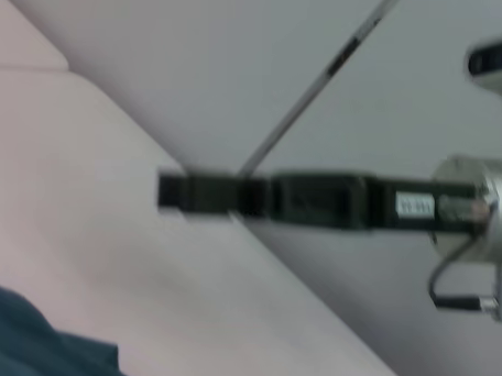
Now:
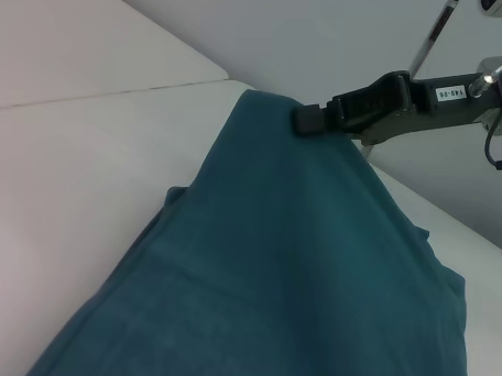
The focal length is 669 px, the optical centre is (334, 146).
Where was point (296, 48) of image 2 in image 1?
[163, 49]
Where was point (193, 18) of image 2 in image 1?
out of view
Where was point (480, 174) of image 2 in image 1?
[359, 245]
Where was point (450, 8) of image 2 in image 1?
[358, 39]
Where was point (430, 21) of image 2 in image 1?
[332, 50]
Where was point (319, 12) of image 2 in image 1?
[200, 11]
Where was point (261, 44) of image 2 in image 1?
[120, 35]
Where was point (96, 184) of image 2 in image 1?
out of view
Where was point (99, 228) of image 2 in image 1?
out of view
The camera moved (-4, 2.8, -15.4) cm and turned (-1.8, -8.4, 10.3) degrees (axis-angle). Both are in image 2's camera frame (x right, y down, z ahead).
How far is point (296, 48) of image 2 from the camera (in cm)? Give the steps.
In image 1: (163, 49)
Lens distortion: small
Without the rotation = (163, 49) rotated by (1.8, 8.4, -10.3) degrees = (247, 53)
Parallax in x = 247 − 296 = -49 px
Pixels from centre = 247 − 334 = -87 px
Depth = (focal length × move right − pixels from centre × move ahead) / parallax = (669 × (-4) − (-87) × (-15.4)) / (-49) = (-2676 − 1339.8) / (-49) = -4015.8 / (-49) = 82.0 cm
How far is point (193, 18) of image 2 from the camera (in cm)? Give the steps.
In image 1: out of view, so can't triangulate
Depth ≈ 86.8 cm
